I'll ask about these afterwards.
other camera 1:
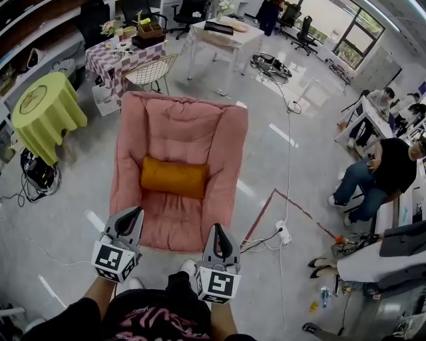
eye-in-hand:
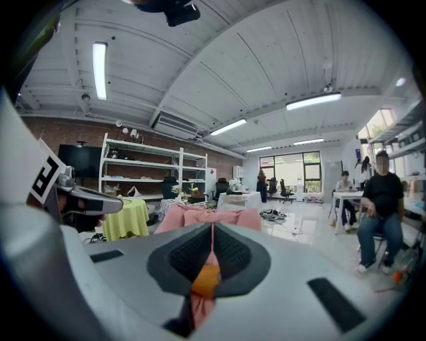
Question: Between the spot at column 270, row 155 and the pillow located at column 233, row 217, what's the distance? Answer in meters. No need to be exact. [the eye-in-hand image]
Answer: roughly 5.6 m

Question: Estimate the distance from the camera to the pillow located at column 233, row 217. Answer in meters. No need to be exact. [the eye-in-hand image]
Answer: roughly 0.6 m

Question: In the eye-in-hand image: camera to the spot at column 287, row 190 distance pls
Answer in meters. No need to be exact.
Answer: roughly 4.1 m

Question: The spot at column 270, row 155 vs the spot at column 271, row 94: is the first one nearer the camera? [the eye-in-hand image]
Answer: nope

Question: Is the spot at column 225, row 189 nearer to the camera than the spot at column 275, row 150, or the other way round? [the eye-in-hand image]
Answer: the spot at column 225, row 189

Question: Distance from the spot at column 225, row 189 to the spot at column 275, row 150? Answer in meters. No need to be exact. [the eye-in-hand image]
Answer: roughly 3.7 m

